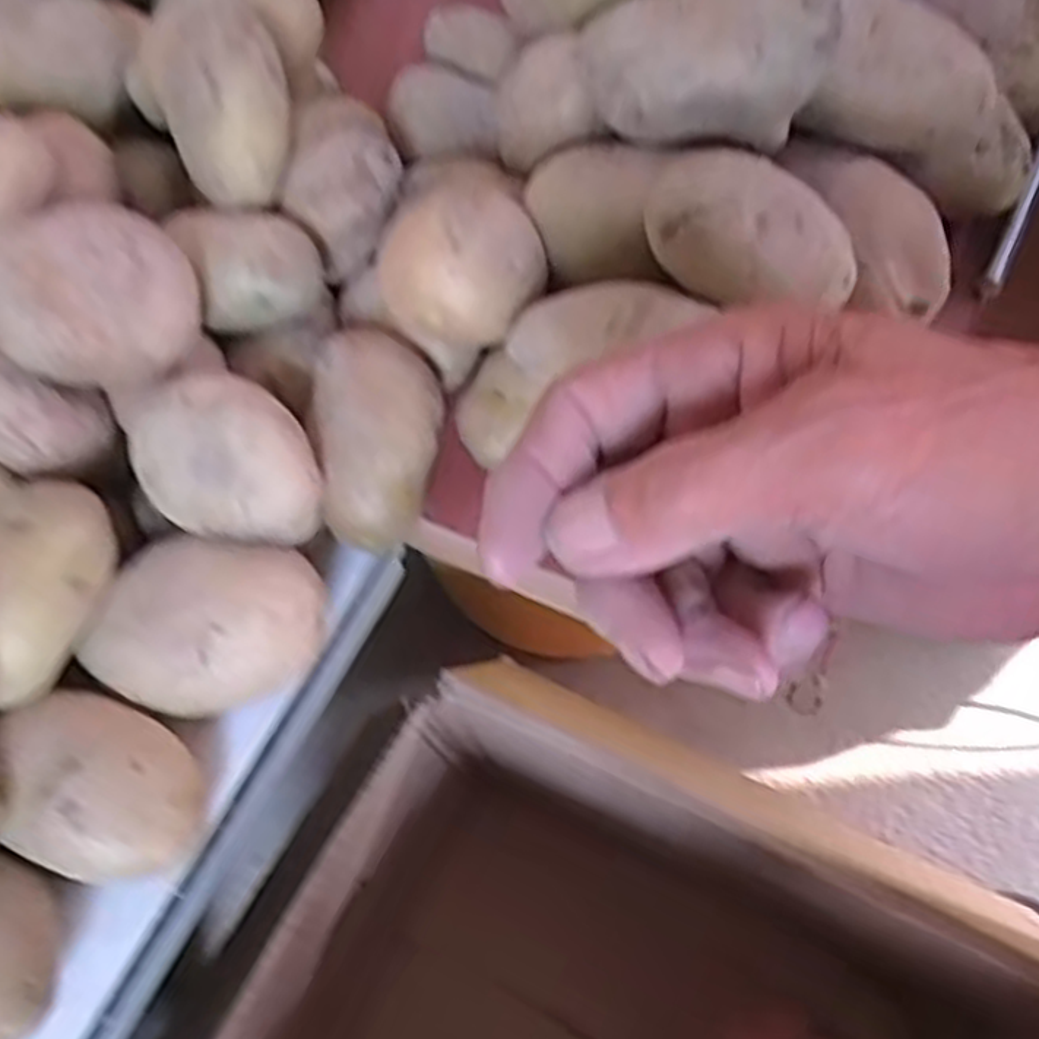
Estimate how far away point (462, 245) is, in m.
0.36
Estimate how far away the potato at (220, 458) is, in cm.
36.9
